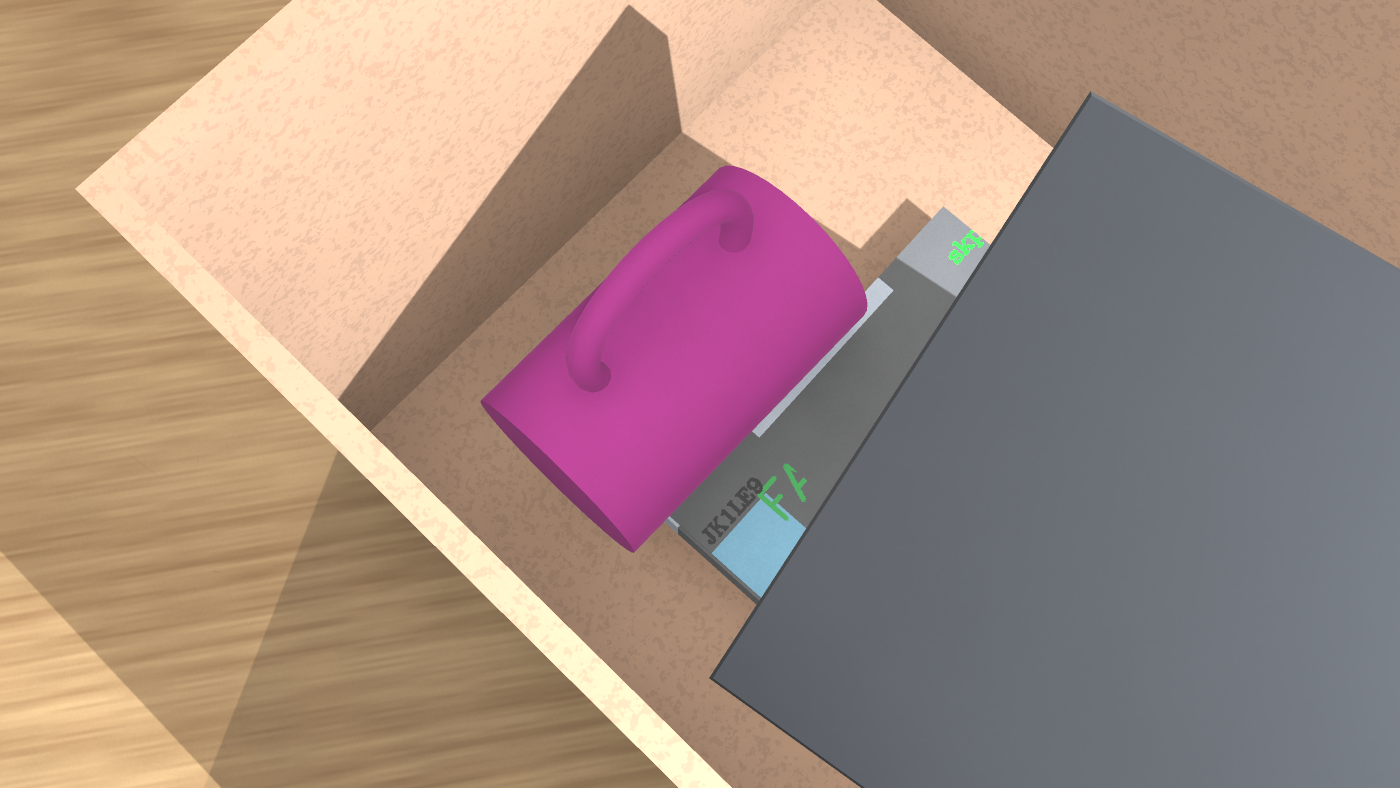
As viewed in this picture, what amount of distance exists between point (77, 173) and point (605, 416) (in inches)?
9.32

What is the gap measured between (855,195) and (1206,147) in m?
0.12

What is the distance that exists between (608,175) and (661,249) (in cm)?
10.2

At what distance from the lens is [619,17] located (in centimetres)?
39.5

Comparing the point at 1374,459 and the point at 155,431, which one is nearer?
the point at 1374,459

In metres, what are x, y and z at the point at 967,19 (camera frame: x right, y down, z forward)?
(0.094, -0.132, 0.488)

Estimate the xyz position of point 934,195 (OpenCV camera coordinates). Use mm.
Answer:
(85, -72, 505)

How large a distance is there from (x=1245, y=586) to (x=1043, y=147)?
0.885ft

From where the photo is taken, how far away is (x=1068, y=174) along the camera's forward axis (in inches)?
11.05

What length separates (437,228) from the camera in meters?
0.40

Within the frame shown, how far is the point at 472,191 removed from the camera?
0.40 meters

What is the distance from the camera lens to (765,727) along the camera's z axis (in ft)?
1.50

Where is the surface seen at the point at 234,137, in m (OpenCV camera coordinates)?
(-0.097, -0.053, 0.288)

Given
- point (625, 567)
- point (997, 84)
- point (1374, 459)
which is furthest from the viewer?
point (997, 84)

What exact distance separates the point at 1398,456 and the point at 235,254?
9.93 inches

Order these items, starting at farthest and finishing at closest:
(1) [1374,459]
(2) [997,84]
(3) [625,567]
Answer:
(2) [997,84]
(3) [625,567]
(1) [1374,459]

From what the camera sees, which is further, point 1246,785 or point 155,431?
point 155,431

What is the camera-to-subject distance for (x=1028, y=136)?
0.51m

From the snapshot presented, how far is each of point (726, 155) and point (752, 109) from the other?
2.1 centimetres

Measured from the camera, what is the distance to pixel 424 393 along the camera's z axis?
485mm

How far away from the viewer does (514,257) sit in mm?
468

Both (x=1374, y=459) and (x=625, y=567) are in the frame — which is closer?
(x=1374, y=459)

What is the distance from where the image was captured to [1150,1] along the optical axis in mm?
408
